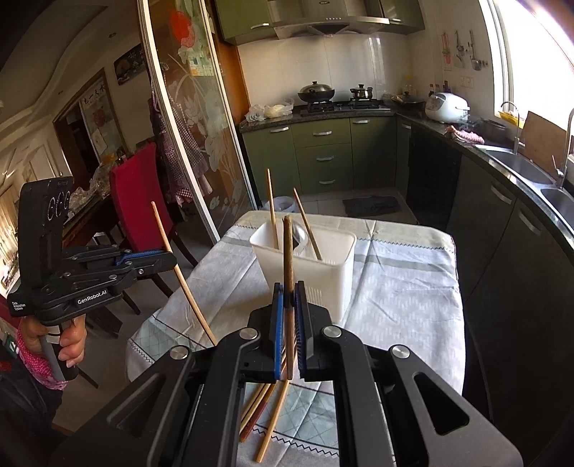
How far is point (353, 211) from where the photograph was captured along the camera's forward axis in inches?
70.29

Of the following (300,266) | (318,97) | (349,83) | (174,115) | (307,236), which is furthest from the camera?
(349,83)

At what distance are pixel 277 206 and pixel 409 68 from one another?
1.994 m

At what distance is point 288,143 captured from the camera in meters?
1.663

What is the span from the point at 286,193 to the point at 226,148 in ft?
2.411

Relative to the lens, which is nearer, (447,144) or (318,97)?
(447,144)

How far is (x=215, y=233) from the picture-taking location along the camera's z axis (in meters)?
1.143

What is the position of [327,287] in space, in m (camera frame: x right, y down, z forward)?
(0.056, 0.066, 0.284)

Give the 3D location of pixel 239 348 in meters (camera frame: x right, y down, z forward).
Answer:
(-0.017, 0.040, 0.072)

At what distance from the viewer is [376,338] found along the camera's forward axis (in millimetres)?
310

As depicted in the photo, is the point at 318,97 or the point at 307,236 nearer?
the point at 307,236

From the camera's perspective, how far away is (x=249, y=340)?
0.254 feet

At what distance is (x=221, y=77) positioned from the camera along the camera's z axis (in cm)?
125.2

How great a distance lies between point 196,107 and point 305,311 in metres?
1.270

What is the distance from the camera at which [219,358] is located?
6.6 cm

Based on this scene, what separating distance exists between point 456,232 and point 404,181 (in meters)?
0.809

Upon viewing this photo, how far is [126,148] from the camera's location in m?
2.215
